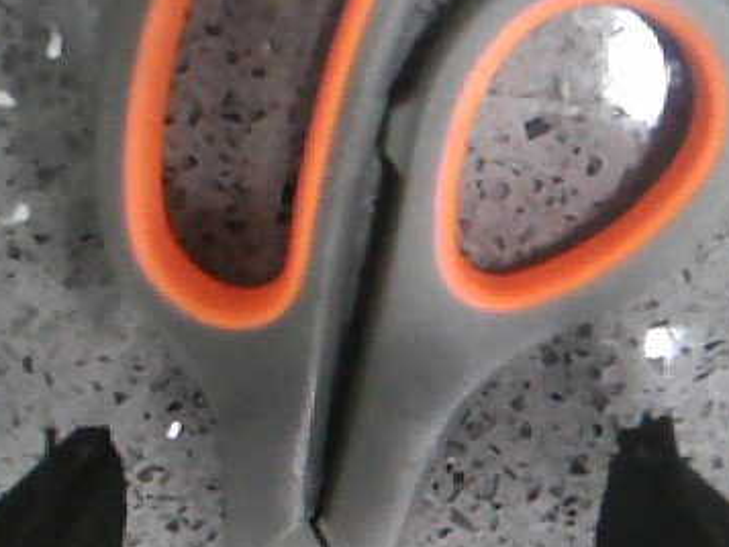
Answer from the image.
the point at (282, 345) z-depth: 13.0 centimetres
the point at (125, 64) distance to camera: 12.2 centimetres
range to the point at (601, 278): 12.5 centimetres
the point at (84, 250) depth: 13.9 centimetres
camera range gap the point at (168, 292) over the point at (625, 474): 2.0 centimetres
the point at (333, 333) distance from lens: 13.0 centimetres
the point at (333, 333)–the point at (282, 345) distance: 0.7 centimetres
